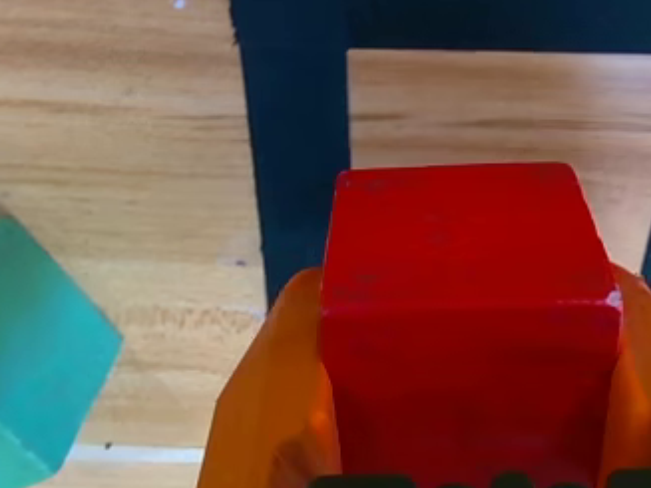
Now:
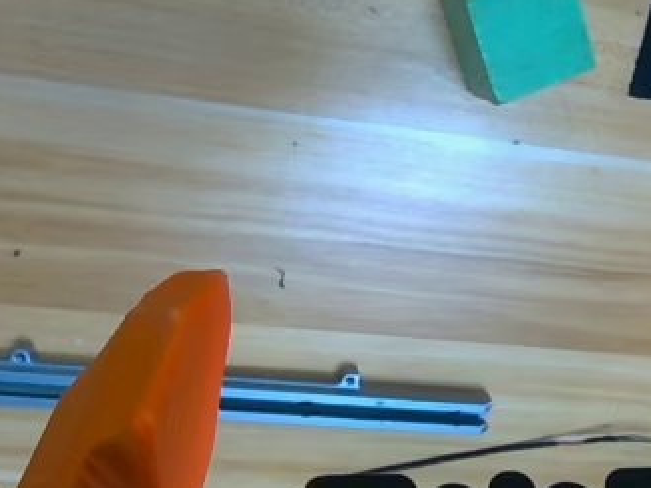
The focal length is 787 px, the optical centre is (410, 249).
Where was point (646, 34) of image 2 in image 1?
[266, 293]
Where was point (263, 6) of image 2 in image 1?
out of view
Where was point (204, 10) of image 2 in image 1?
out of view
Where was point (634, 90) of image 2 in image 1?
hidden
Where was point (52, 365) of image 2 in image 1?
out of view
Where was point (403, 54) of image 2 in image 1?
out of view
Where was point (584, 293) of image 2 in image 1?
out of view
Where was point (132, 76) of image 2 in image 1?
out of view
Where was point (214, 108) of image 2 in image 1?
out of view
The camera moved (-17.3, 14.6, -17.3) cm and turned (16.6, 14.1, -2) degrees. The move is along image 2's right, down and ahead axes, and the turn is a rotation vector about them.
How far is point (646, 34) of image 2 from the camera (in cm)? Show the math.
In image 1: (266, 293)
Lens distortion: small
Without the rotation = (266, 293) rotated by (-16.6, -14.1, 2) degrees = (28, 538)
Parallax in x = 28 - 646 = -618 px
Pixels from centre = 28 - 410 = -382 px
Depth = (focal length * move right - pixels from centre * move ahead) / parallax = (787 * (-17.3) - (-382) * (-17.3)) / (-618) = (-13615.1 - 6608.6) / (-618) = -20223.7 / (-618) = 32.7 cm
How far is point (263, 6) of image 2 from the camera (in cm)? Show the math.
In image 1: out of view, so can't triangulate
Estimated depth ≈ 29.8 cm
